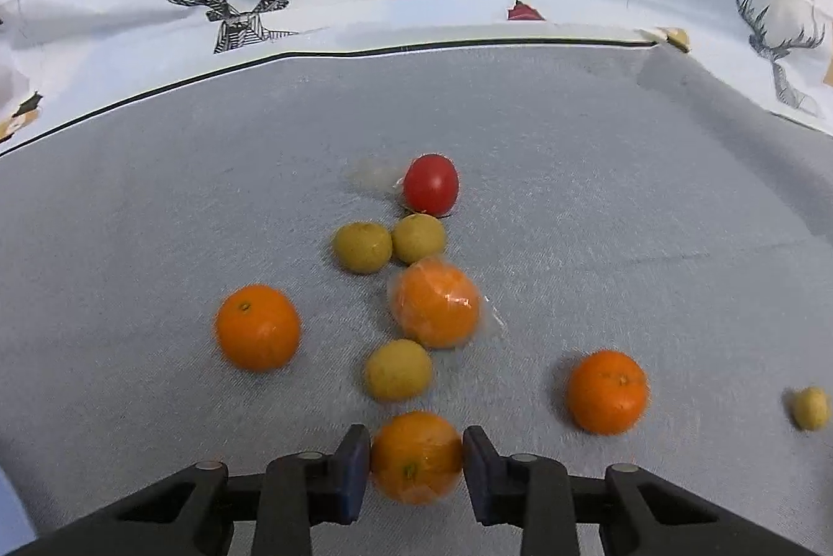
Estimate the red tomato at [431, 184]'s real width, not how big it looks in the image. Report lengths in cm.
about 3.0 cm
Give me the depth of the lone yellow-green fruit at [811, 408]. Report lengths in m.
about 0.196 m
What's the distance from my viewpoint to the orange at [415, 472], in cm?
about 13.8 cm
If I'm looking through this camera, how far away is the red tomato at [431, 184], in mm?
about 228 mm
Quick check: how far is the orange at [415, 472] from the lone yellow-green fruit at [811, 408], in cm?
about 23.9 cm
